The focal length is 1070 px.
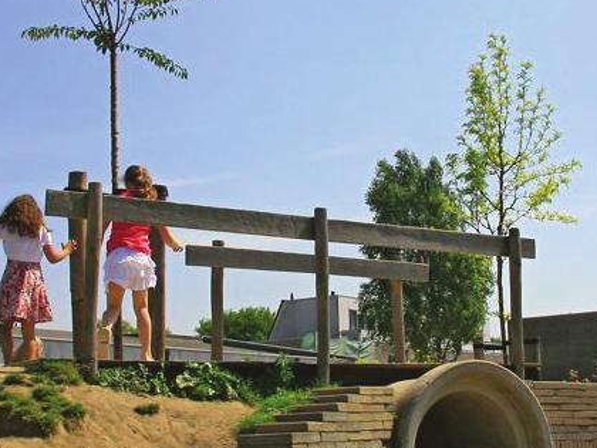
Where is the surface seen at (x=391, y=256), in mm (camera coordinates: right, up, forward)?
(3179, -1125, 36656)

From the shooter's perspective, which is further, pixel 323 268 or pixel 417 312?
pixel 417 312

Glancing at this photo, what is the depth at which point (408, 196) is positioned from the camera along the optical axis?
44.2m

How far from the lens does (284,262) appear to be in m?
11.4

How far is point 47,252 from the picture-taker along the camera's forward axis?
27.9ft

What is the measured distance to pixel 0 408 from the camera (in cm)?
686

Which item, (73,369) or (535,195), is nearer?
(73,369)

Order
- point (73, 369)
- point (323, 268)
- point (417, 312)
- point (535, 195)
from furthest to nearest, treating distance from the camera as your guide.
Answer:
point (417, 312) → point (535, 195) → point (323, 268) → point (73, 369)

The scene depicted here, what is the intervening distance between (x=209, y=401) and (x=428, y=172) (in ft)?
123

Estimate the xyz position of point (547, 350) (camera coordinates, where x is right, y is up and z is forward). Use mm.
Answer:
(9200, -4679, 39671)

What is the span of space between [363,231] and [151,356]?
7.39 ft

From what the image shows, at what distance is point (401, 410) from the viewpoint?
8856 mm

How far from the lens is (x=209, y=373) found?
8790mm

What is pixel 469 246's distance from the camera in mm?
10936

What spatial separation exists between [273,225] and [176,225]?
1.03 metres

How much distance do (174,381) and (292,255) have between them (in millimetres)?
3159

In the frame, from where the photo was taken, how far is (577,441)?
10.9 meters

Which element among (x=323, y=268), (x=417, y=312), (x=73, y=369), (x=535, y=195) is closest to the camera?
(x=73, y=369)

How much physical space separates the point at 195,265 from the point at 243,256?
679 millimetres

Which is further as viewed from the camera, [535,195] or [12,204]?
[535,195]

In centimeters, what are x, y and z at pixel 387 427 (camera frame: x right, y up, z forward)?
(73, -166, 871)

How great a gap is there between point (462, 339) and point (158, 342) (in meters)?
33.4

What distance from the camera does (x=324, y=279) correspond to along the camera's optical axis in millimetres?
9468
